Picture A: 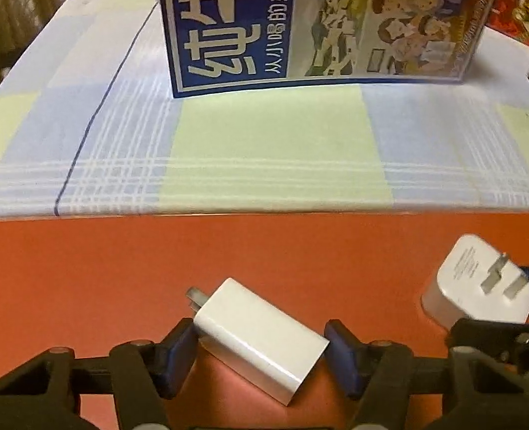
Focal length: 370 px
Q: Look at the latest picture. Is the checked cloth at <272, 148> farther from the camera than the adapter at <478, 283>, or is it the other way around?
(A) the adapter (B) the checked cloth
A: (B)
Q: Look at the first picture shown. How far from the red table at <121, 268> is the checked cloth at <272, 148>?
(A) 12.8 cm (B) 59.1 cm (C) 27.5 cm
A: (A)
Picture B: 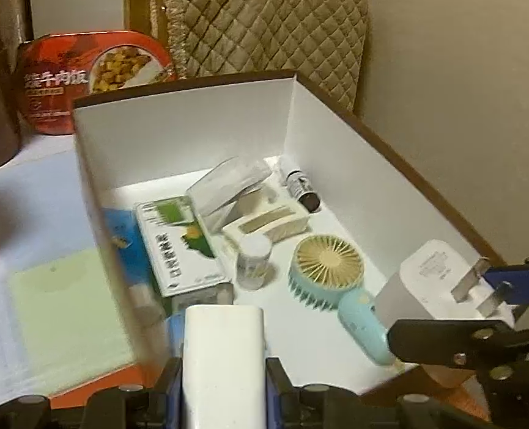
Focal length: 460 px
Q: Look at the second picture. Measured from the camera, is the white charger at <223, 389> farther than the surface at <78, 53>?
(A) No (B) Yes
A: (A)
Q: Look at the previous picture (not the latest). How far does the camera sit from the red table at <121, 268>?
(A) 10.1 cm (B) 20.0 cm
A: (B)
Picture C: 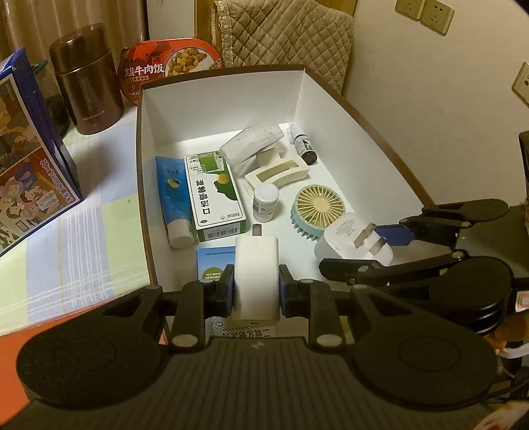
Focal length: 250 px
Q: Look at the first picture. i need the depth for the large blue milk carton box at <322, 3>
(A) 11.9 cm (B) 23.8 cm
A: (B)
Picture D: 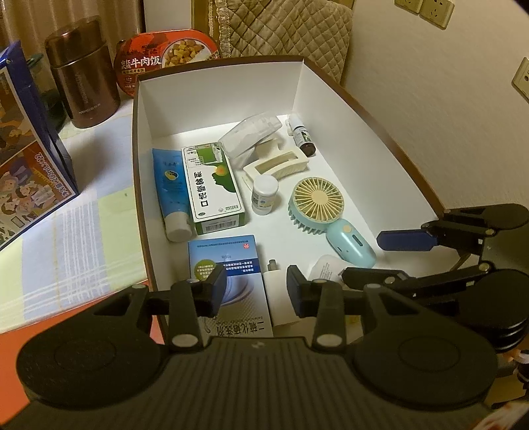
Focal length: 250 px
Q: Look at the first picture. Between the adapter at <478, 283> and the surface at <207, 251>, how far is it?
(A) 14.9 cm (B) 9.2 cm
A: (A)
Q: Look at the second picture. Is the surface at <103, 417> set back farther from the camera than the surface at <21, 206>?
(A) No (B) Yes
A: (A)
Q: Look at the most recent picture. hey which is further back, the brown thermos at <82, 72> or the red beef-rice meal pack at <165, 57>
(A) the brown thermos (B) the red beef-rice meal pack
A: (B)
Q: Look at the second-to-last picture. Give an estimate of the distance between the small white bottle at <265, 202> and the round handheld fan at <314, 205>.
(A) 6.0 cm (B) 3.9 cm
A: (A)
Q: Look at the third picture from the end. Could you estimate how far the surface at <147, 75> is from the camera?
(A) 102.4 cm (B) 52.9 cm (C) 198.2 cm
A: (B)
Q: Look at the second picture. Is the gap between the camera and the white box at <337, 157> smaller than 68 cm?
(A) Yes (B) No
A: (A)
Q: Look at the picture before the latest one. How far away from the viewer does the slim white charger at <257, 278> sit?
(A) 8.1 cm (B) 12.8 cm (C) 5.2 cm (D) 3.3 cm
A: (B)
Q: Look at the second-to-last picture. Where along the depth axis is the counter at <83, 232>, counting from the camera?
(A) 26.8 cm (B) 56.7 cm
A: (A)
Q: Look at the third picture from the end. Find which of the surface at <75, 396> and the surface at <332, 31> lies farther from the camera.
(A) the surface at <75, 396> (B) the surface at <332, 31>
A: (B)
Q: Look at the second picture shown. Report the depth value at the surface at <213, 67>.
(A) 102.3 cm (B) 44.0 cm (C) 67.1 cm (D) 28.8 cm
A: (C)
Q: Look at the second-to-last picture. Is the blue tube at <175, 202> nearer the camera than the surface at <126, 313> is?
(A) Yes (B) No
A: (B)
